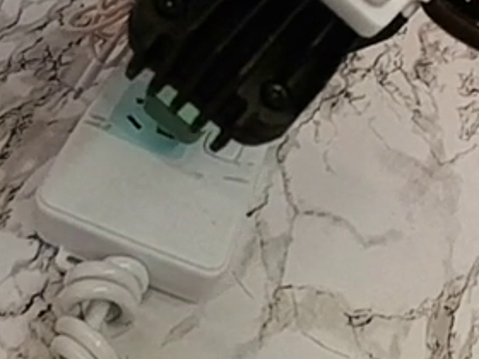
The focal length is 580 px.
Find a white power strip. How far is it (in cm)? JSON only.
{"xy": [159, 200], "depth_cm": 21.9}
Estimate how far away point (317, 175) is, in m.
0.286
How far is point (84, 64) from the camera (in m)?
0.298
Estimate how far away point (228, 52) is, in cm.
9.6
